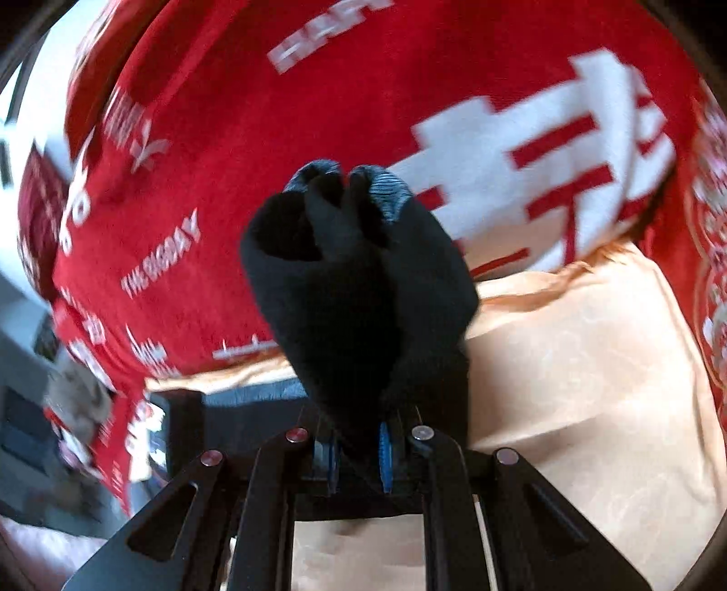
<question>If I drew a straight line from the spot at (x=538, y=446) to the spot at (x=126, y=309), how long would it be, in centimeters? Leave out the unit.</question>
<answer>68.6</answer>
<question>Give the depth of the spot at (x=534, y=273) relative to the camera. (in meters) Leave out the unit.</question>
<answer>0.246</answer>
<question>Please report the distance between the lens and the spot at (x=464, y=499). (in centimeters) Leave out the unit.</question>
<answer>5.4</answer>
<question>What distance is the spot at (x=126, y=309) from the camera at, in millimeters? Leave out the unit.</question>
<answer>431</answer>
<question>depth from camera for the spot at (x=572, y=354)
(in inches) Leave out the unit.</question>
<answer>8.4</answer>
